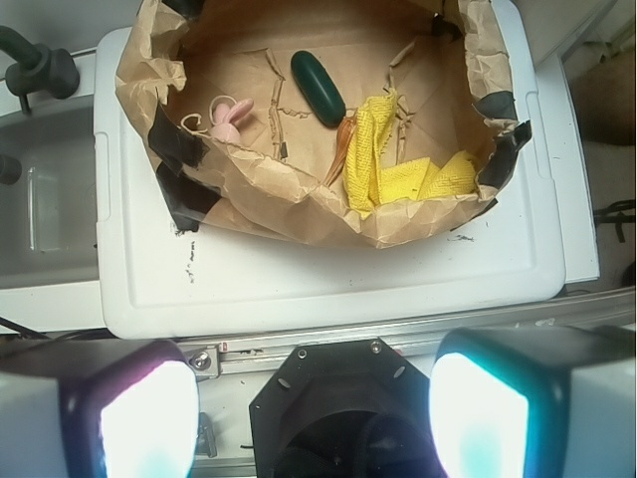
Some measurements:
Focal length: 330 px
the yellow cloth near x=392, y=170 distance to camera ... 288 mm
the spot at pixel x=424, y=224 or the spot at pixel x=129, y=237 farther away ... The spot at pixel x=129, y=237
depth to the spot at pixel x=434, y=148 ... 300 mm
the spot at pixel x=553, y=173 depth estimate ... 299 mm
